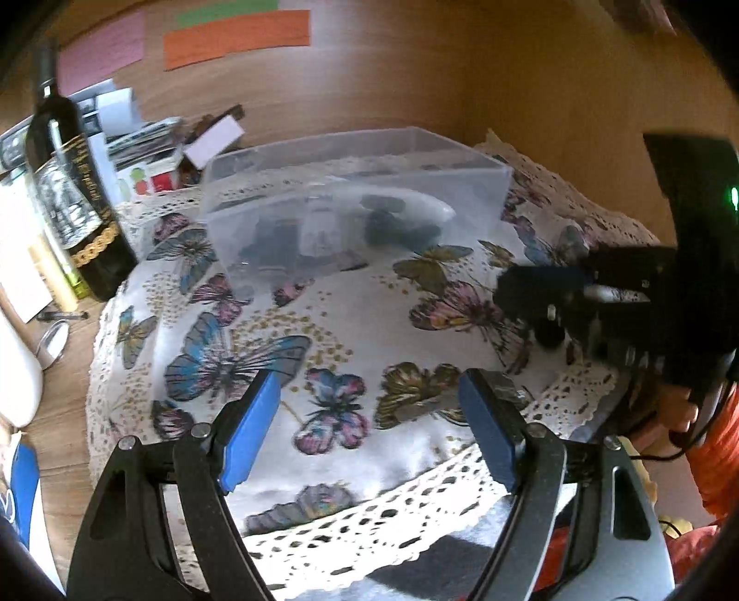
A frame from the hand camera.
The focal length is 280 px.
The depth of the curved wooden back wall at (415, 82) minus the depth of pixel (382, 254) comes out to 153 mm.
Comparing how far pixel (202, 301) and pixel (417, 411) are from the camera, the farther is pixel (202, 301).
The distance of pixel (596, 217) from the curved wooden back wall at (415, 82) is about 365 mm.
Relative to the camera, pixel (462, 195) sits at a depth of 215 mm.
Pixel (579, 180) appears at a camera distance of 312 mm.
